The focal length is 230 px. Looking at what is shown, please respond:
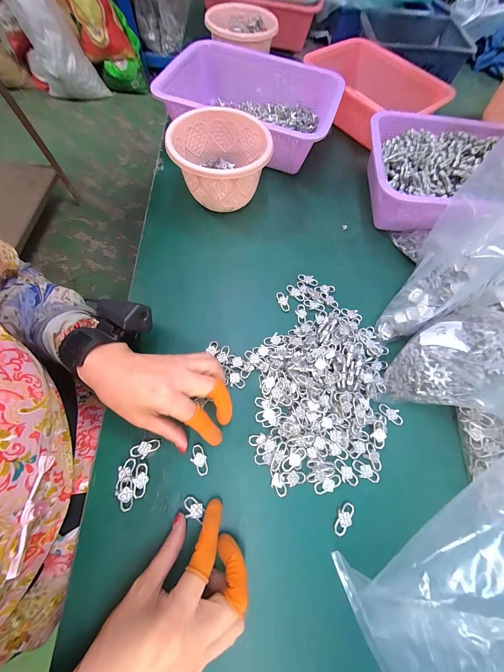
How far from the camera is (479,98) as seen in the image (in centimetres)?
63.8

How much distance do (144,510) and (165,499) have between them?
0.02 metres

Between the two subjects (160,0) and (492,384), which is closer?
(492,384)

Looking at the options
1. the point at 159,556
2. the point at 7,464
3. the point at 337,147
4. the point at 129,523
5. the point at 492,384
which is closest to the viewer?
the point at 7,464

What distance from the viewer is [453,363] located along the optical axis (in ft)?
0.84

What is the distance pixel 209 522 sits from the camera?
217mm

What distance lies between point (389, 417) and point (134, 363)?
30.0 cm

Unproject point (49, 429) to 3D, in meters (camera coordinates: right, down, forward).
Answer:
(-0.186, 0.086, 0.210)

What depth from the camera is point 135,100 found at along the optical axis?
1464mm

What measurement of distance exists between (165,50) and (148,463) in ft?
7.37

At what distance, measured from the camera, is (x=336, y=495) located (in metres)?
0.25

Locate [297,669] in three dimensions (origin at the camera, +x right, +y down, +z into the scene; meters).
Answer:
(0.041, 0.304, 0.207)

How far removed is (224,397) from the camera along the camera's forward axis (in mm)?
236

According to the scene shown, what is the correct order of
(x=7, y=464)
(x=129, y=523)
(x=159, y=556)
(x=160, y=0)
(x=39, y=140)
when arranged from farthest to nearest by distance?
(x=160, y=0) > (x=39, y=140) > (x=129, y=523) > (x=159, y=556) > (x=7, y=464)

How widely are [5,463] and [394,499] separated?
35.8cm

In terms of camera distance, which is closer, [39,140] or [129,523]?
[129,523]

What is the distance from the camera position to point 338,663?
0.677 feet

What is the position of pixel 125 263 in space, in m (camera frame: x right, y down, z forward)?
(-0.654, -0.378, 1.181)

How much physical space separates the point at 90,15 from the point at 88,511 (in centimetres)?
229.1

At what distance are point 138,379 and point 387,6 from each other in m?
1.07

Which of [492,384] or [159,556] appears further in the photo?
[492,384]

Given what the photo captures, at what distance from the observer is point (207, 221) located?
0.38 metres

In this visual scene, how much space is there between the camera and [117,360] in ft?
0.74
